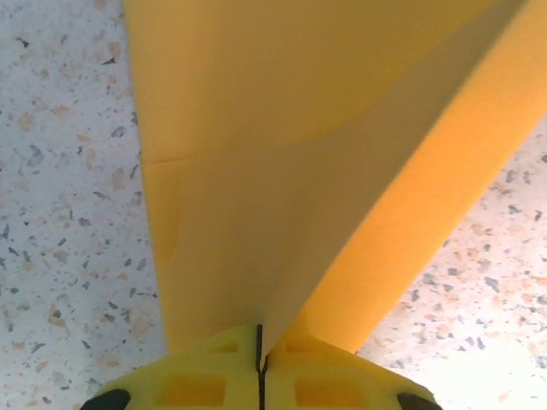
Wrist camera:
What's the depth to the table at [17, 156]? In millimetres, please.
95 mm
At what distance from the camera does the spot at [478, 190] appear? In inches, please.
3.8 in
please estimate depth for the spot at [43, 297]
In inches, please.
3.8 in
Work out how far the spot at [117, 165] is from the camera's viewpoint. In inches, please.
3.8 in
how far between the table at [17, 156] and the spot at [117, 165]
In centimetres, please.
2.5 cm
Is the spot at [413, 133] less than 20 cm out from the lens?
Yes
